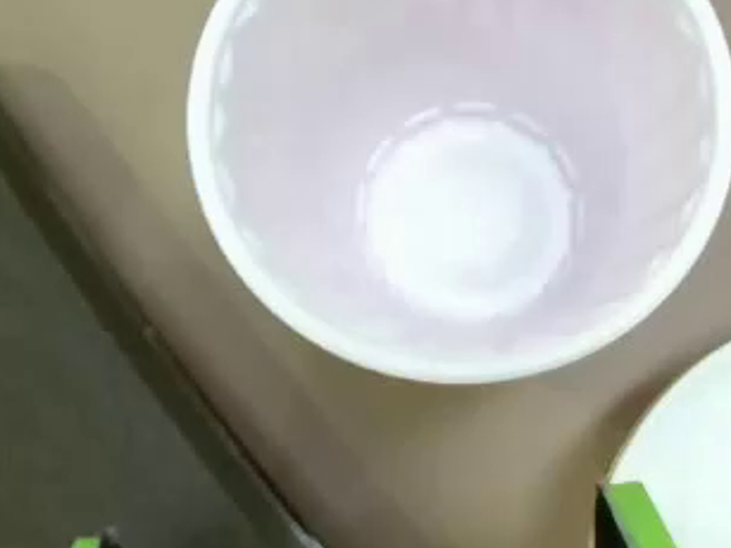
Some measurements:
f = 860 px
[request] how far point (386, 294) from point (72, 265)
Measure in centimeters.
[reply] 9.6 centimeters
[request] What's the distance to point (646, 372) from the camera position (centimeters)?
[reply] 23.4 centimeters
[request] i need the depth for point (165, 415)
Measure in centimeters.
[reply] 24.5 centimeters
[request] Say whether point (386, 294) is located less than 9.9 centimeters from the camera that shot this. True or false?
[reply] False
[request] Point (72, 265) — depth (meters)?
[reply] 0.252 meters
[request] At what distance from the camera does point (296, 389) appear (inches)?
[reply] 9.6 inches
